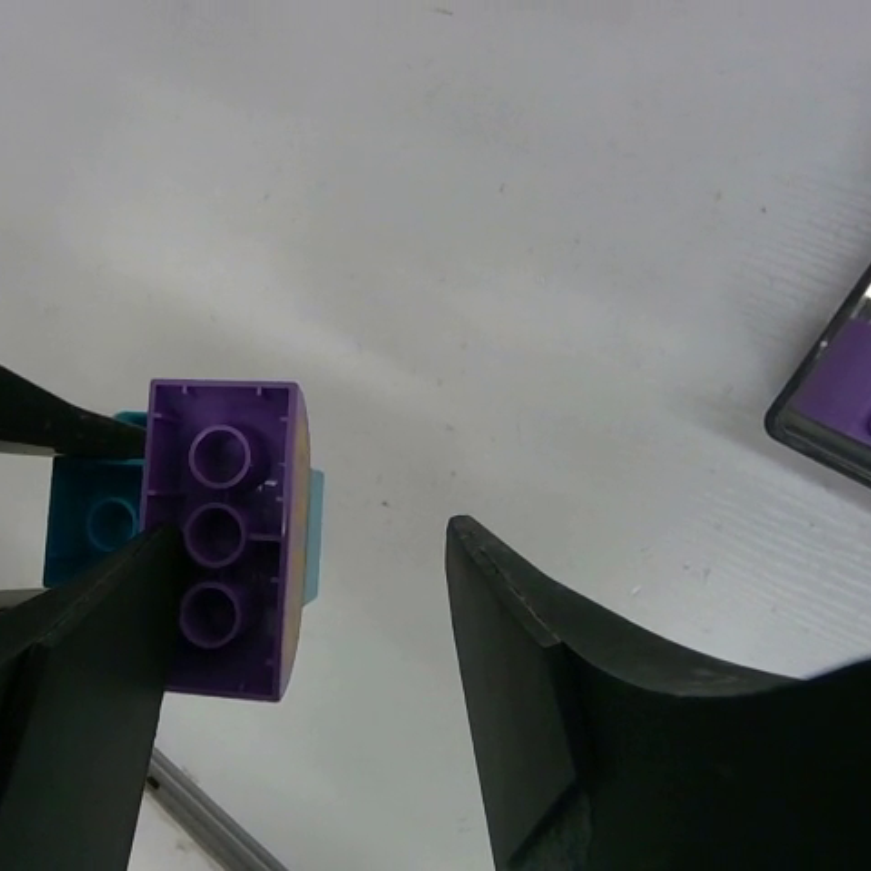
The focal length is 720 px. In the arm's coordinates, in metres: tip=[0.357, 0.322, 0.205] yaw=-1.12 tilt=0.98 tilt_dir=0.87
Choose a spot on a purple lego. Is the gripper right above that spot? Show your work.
Purple lego: at (222, 536)
Where the gripper would land: (314, 533)
Gap right in the picture ≈ -0.014 m
Gap up in the picture ≈ 0.000 m
Picture right, in the arm's axes = (cos(yaw), sin(yaw)) = (cos(-1.12), sin(-1.12)) = (0.436, -0.900)
Picture up, in the arm's axes = (-sin(yaw), cos(yaw)) = (0.900, 0.436)
Move = gap right * picture right + gap up * picture up = -0.014 * (0.436, -0.900) + 0.000 * (0.900, 0.436) = (-0.006, 0.013) m
Target = tip + move = (0.357, 0.322) + (-0.006, 0.013) = (0.351, 0.335) m
Distance to move = sqrt((-0.006)^2 + 0.013^2) = 0.014 m
Lined up (within 0.02 m)? 0.014 < 0.02, so yes
